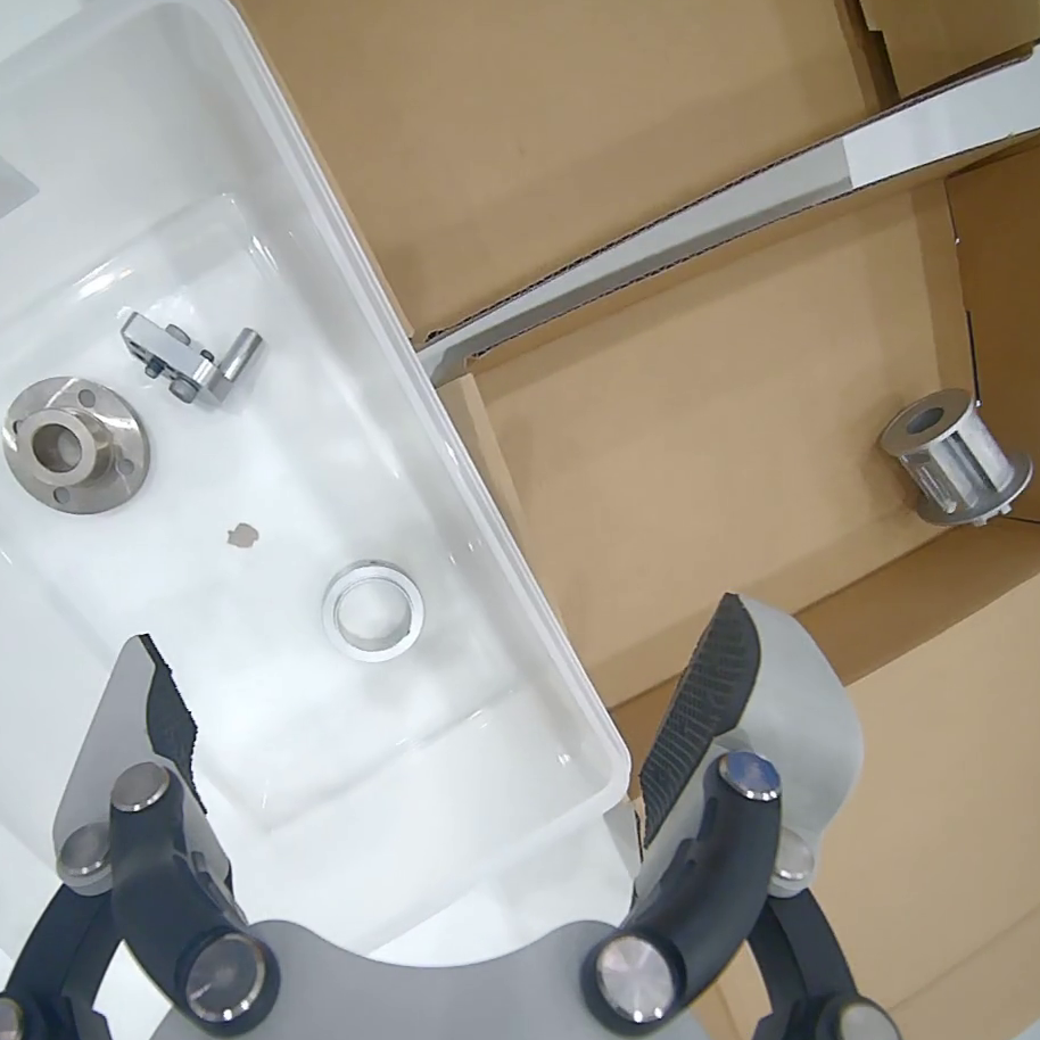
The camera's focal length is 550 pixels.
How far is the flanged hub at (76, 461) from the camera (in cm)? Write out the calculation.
Physical size ≈ 5.7 cm
Endpoints: (76, 378), (76, 514)
Apparent size = 514 - 378 = 136 px
Distance from the camera = focal length × physical size / apparent size = 550 × 5.7 / 136 = 23.1 cm
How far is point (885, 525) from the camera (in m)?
0.320
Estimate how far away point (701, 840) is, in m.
0.072
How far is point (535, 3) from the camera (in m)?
0.213
